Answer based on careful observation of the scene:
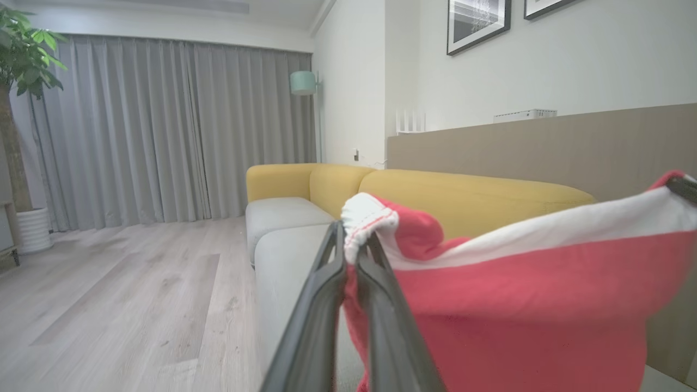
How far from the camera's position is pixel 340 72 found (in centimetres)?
256.1

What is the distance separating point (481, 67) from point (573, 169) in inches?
35.91

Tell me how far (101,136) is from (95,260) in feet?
5.316

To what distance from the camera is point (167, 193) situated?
3.116m

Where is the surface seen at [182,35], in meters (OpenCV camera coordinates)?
(-1.864, -1.933, 2.869)

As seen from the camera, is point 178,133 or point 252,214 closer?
point 252,214

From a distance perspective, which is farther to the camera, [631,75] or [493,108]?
[493,108]

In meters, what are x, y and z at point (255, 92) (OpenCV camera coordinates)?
(-1.181, -1.449, 3.299)

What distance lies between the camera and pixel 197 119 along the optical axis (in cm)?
313.2

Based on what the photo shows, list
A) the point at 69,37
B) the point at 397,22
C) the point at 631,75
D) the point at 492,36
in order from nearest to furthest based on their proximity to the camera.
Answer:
the point at 631,75, the point at 492,36, the point at 397,22, the point at 69,37

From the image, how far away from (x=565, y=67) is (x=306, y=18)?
9.673 feet

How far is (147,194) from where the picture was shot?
3.055 metres

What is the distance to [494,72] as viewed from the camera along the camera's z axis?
4.537ft

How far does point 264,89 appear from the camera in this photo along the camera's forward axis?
10.958ft

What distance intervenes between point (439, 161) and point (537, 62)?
2.001ft

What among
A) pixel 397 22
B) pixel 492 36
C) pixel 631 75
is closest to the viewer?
pixel 631 75

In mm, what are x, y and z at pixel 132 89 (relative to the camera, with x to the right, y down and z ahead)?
(-2398, -1310, 2832)

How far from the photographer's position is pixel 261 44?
10.474 feet

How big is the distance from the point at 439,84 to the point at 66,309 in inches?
99.92

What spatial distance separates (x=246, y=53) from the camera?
3197 mm

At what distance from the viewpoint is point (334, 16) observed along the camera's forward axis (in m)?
2.608

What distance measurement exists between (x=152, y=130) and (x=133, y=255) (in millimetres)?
1629
